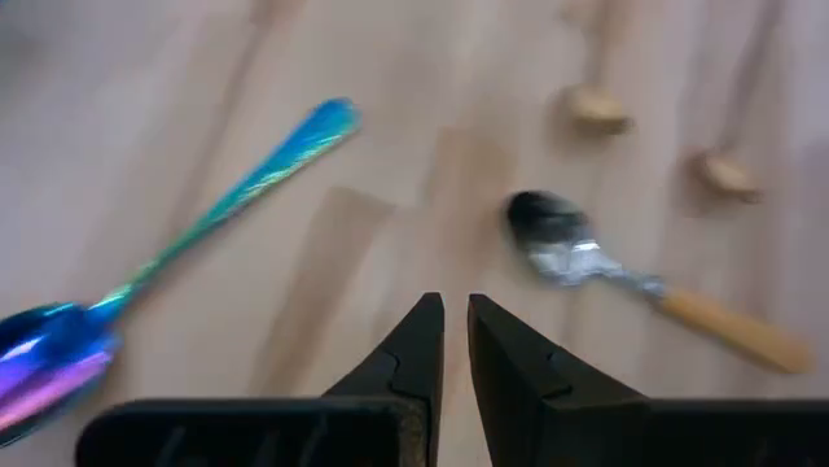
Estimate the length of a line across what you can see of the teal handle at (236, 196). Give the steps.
Real span ≈ 14.6 cm
Edges: (90, 311), (353, 105)
Span in the image = √((353 - 90)² + (311 - 105)²) = 334 px
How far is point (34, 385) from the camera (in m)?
0.15
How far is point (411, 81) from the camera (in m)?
0.22
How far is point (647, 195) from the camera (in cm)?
23.5
